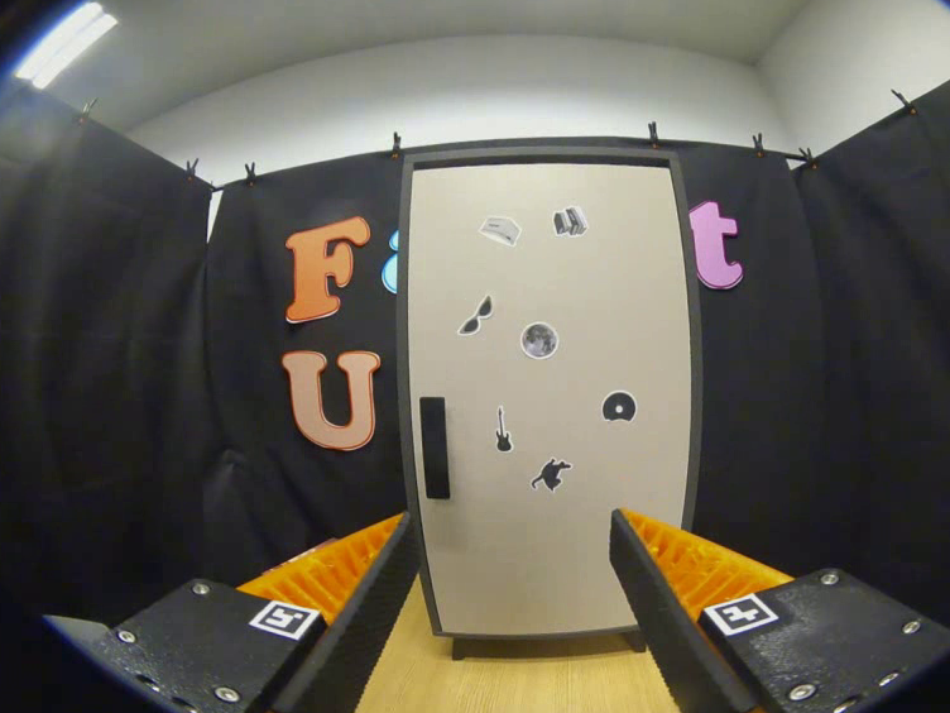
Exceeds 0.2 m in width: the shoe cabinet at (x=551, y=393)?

Yes

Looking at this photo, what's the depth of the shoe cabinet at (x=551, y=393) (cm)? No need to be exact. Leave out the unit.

47

